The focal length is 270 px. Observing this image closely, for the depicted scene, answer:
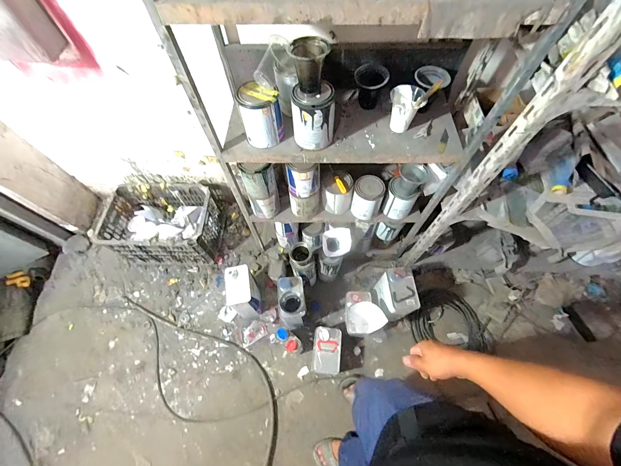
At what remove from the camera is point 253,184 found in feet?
2.817

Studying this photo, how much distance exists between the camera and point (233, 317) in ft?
4.373

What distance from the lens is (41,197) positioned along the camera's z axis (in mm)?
1351

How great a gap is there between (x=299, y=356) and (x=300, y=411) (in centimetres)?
21.6

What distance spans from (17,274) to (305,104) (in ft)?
5.789

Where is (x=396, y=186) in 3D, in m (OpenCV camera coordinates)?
(0.294, -0.160, 0.917)

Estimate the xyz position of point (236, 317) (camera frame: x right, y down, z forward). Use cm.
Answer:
(-36.8, 42.0, 133.2)

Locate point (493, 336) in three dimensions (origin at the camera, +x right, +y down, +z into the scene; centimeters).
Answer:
(88.0, 49.6, 128.7)

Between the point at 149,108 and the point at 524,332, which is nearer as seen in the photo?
the point at 149,108

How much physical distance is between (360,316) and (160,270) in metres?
1.094

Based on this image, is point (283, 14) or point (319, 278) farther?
point (319, 278)

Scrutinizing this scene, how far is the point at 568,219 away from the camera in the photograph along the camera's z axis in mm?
865

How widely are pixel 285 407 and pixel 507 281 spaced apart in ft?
4.114

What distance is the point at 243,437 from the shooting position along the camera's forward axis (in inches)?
43.94

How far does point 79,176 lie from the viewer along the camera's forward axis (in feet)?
4.956

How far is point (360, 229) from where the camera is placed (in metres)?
1.161

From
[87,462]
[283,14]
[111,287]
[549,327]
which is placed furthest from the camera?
[111,287]

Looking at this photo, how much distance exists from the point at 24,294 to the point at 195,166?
3.611ft

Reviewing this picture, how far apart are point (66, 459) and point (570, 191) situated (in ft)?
6.871

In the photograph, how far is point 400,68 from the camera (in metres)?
0.790

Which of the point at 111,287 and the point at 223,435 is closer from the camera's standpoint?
the point at 223,435

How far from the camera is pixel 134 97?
1.014 metres

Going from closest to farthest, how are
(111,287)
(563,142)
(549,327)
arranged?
(563,142) < (549,327) < (111,287)
